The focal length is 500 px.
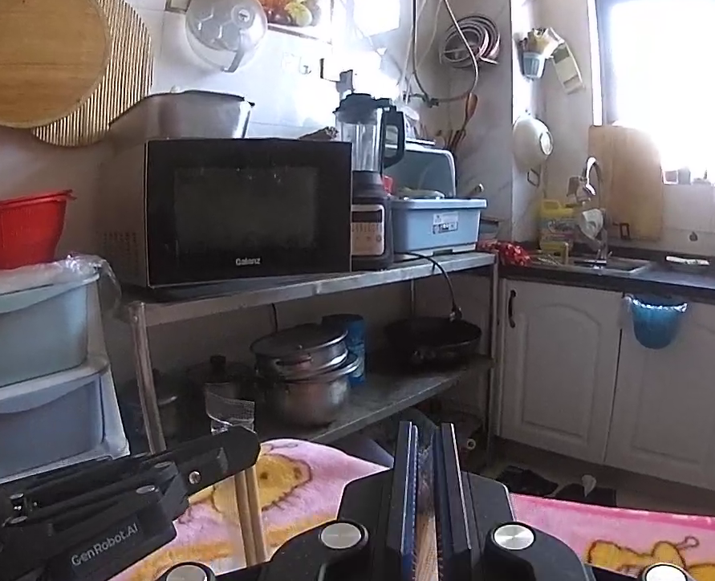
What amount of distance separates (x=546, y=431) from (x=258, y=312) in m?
1.024

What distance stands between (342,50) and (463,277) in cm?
88.6

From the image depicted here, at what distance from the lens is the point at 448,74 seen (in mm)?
1801

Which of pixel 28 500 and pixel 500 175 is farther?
pixel 500 175

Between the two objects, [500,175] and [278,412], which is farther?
[500,175]

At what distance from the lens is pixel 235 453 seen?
0.196 meters

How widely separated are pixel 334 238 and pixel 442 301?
3.058ft

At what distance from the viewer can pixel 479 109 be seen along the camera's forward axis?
1.819m

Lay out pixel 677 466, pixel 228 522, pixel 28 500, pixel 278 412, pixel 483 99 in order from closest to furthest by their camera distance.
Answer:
pixel 28 500
pixel 228 522
pixel 278 412
pixel 677 466
pixel 483 99

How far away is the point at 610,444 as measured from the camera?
54.37 inches

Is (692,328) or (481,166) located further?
(481,166)

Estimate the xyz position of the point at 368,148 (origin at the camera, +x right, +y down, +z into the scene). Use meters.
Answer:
(0.023, -0.359, 1.210)

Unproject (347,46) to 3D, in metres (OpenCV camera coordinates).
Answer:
(-0.053, -0.821, 1.518)

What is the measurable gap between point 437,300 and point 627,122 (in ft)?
3.690

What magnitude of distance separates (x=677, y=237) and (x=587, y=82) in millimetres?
754

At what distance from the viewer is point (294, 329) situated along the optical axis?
1264 mm

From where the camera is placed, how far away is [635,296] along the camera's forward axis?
49.59 inches

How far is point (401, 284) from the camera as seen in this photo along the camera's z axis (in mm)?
1822

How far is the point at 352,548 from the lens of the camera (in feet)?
0.245

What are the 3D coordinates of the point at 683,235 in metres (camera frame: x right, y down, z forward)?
(1.248, -0.233, 1.600)

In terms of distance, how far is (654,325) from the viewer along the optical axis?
1170 mm

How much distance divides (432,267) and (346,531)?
4.089 feet

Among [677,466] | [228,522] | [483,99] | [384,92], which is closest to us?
[228,522]
